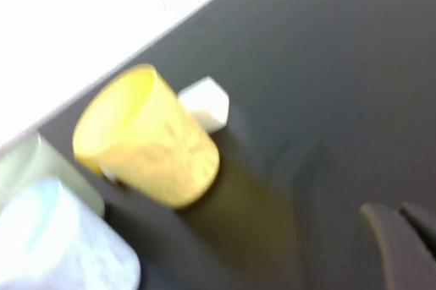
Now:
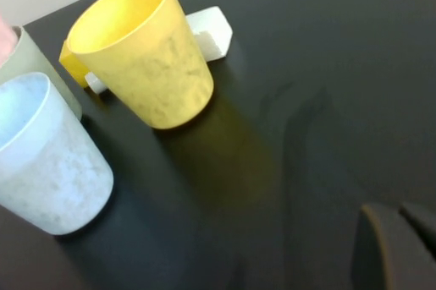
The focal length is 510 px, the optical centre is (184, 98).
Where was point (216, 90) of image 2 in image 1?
[223, 159]
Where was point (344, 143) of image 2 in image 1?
[348, 193]
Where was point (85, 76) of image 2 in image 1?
[100, 167]
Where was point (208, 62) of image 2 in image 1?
[210, 134]
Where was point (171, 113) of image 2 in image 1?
[182, 190]
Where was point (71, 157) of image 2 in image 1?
[94, 255]
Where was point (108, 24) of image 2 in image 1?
[110, 117]
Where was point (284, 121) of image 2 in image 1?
[288, 180]
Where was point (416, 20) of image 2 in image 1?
[393, 59]
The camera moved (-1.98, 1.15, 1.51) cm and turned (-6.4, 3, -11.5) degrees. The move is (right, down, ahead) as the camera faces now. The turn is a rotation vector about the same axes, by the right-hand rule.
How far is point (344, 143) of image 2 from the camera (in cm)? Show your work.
Same point in image 1: (348, 193)
Lens distortion: small
Without the rotation = (348, 193) rotated by (6.4, -3, 11.5) degrees = (301, 161)
Parallax in x = 301 - 344 = -43 px
Pixels from centre = 301 - 184 = 117 px
Depth = (focal length × move right - pixels from centre × move ahead) / parallax = (510 × (-1.98) - 117 × 1.51) / (-43) = (-1009.8 - 176.67) / (-43) = -1186.47 / (-43) = 27.6 cm
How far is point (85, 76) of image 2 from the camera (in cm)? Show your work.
Same point in image 1: (100, 167)
Lens distortion: small
Without the rotation = (100, 167) rotated by (6.4, -3, 11.5) degrees = (67, 90)
Parallax in x = 67 - 85 = -18 px
Pixels from centre = 67 - 184 = -117 px
Depth = (focal length × move right - pixels from centre × move ahead) / parallax = (510 × (-1.98) - (-117) × 1.51) / (-18) = (-1009.8 - (-176.67)) / (-18) = -833.13 / (-18) = 46.3 cm
